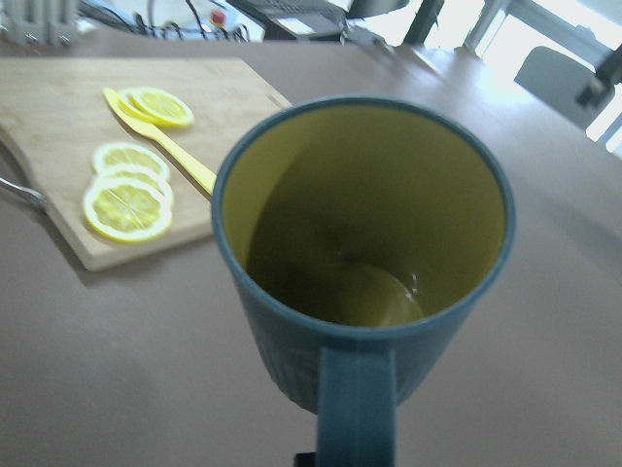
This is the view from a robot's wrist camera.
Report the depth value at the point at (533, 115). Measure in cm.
107.7 centimetres.

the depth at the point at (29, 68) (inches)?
16.4 inches.

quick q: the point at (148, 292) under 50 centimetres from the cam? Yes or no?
Yes.

